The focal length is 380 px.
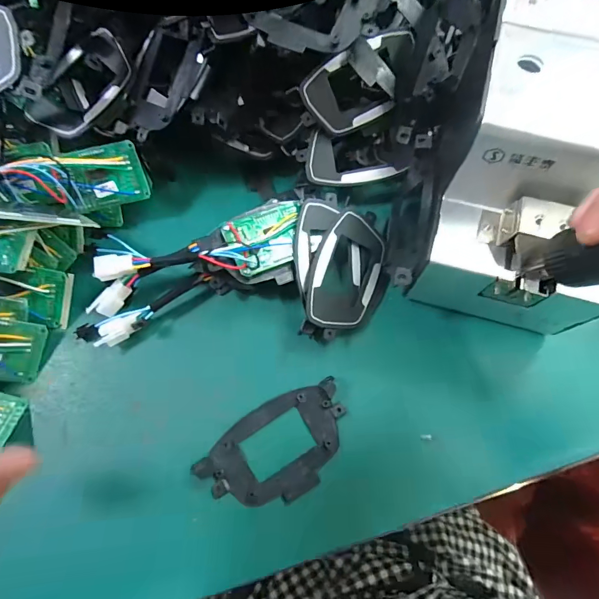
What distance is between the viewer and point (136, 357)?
32.2cm

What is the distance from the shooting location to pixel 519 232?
237mm

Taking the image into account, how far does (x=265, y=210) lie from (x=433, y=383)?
0.202 meters

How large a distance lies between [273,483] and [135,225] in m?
0.260

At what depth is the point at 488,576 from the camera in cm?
40.5

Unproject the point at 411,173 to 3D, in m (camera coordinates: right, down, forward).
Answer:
(0.096, -0.109, 0.329)

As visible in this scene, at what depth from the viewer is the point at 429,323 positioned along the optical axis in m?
0.324

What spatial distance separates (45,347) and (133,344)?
0.239ft

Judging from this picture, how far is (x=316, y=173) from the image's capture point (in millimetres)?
339

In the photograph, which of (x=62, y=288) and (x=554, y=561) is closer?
(x=62, y=288)

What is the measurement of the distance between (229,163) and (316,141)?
93mm

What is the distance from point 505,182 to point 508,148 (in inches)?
1.66

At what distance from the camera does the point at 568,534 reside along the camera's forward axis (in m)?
0.685

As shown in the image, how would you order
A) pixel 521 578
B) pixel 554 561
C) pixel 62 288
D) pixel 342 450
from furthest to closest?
1. pixel 554 561
2. pixel 521 578
3. pixel 62 288
4. pixel 342 450

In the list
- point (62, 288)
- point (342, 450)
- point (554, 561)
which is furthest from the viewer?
point (554, 561)

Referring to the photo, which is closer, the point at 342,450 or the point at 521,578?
the point at 342,450

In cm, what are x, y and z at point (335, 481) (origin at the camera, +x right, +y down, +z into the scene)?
(2.7, 13.7, 28.9)

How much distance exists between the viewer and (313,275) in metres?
0.305

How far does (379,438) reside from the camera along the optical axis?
30.5 cm

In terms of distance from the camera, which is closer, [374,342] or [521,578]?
[374,342]

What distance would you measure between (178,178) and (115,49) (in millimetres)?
113

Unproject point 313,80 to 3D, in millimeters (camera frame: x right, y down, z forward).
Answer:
(12, -181, 317)

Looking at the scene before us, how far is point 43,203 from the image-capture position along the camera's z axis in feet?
1.126
